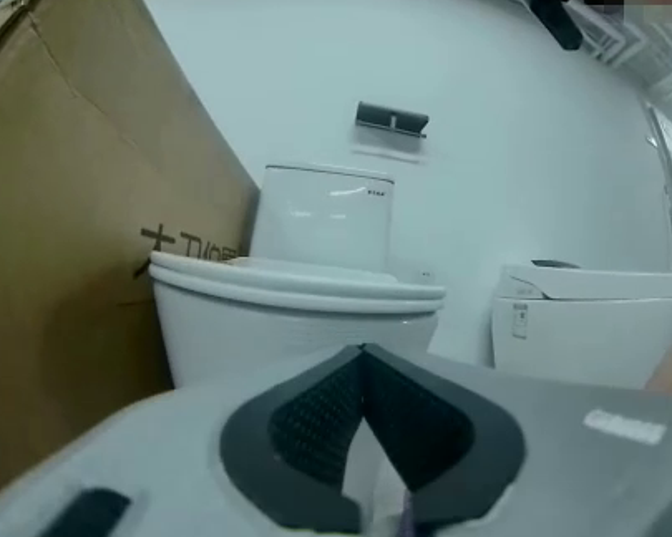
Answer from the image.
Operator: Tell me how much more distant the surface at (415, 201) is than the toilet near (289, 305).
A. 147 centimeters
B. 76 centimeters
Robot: B
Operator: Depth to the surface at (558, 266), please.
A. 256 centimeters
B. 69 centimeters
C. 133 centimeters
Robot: B
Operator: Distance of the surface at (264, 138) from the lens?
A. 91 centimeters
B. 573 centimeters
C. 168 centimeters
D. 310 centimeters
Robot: A
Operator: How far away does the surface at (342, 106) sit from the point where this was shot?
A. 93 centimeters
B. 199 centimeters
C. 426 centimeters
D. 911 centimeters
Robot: A
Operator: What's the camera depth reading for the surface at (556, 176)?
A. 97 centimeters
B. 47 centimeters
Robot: A
